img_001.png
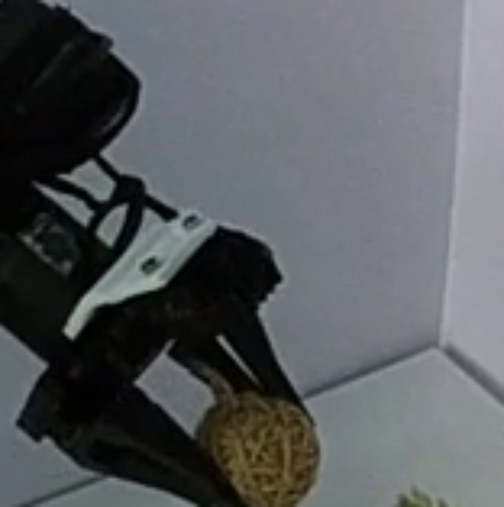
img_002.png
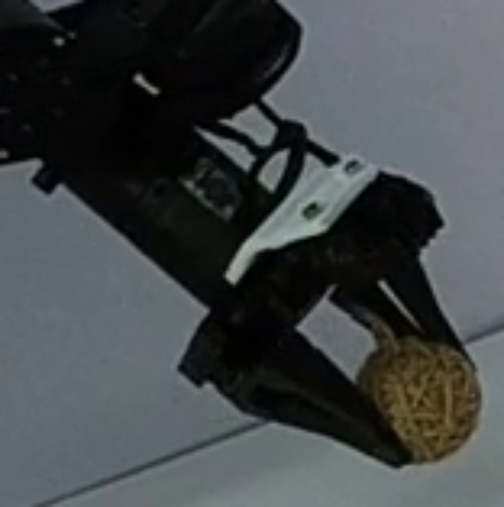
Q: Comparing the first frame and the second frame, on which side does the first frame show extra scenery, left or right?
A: right
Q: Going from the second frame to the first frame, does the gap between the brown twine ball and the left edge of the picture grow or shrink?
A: shrink
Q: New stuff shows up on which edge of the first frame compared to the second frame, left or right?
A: right
